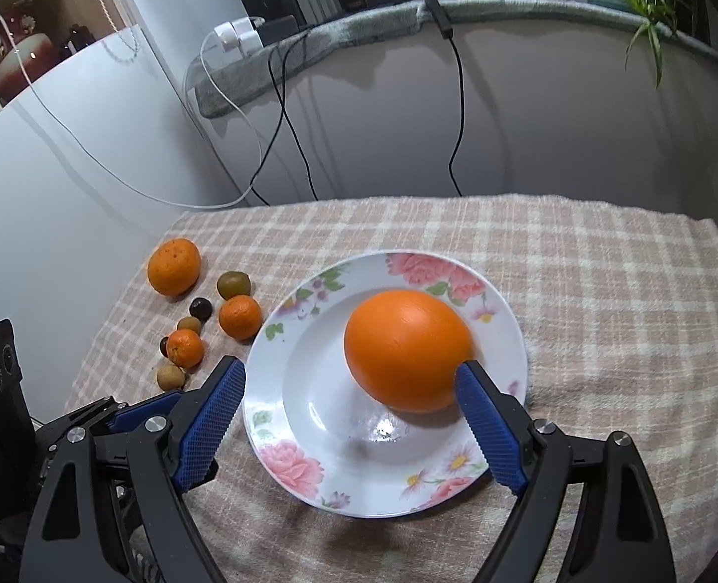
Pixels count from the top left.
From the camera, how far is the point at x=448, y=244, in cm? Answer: Approximately 25.9 centimeters.
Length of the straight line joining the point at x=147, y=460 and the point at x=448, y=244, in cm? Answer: 25.7 centimeters or so.
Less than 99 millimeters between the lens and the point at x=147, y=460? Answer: Yes.
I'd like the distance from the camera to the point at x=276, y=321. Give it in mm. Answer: About 221 millimeters from the camera.
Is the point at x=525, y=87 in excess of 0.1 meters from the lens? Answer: Yes.
